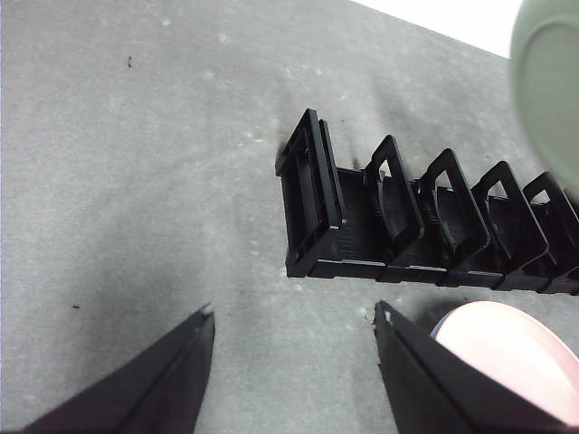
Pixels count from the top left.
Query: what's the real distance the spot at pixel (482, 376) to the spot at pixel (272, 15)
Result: Just about 57 centimetres.
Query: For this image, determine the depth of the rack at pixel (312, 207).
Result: It's 33 centimetres away.
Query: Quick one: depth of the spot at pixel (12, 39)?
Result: It's about 37 centimetres away.
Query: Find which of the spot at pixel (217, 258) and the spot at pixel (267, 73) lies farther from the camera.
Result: That would be the spot at pixel (267, 73).
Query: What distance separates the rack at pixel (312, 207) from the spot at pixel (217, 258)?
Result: roughly 9 centimetres
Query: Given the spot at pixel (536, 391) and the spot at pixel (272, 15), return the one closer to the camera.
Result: The spot at pixel (536, 391), it seems.
